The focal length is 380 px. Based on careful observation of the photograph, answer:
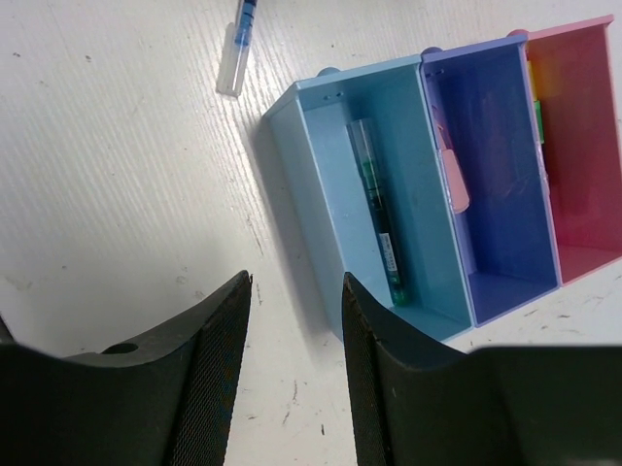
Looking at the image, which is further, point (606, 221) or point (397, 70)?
point (606, 221)

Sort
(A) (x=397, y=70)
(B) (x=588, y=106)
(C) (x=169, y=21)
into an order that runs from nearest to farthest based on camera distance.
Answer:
(A) (x=397, y=70), (C) (x=169, y=21), (B) (x=588, y=106)

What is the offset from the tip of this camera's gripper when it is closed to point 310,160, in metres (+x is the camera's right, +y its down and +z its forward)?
(0.006, -0.057, 0.047)

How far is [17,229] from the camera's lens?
0.710ft

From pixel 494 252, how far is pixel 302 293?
15.6cm

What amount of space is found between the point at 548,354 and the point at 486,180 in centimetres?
27.7

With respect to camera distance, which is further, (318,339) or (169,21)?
(318,339)

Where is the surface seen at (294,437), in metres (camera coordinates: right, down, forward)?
(-0.012, 0.152, 0.288)

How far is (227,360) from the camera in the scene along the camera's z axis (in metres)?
0.11

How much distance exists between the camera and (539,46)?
0.27m

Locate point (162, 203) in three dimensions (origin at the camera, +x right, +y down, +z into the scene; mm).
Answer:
(-94, -22, 240)

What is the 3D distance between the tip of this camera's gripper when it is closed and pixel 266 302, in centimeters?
12.5

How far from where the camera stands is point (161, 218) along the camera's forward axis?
24.1 centimetres

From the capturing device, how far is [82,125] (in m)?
0.22

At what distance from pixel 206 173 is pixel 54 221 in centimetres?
9.3

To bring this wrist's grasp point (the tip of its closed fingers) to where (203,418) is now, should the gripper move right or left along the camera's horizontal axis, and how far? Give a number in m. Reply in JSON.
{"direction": "left", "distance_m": 0.018}

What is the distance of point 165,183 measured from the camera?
0.785ft

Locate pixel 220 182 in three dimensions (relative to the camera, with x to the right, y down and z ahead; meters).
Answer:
(-0.060, -0.037, 0.249)

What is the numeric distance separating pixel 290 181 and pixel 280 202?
17 mm

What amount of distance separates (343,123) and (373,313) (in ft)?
0.64

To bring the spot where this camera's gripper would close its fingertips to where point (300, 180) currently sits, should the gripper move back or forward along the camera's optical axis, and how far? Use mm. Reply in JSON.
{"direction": "forward", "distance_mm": 80}

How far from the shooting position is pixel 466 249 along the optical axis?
31.3cm

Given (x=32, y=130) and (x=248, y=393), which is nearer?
(x=32, y=130)

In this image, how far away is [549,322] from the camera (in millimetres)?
360

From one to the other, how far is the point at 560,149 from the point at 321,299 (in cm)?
22.3

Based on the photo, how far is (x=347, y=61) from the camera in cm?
26.7

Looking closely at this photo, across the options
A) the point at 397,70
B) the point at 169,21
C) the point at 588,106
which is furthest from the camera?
the point at 588,106
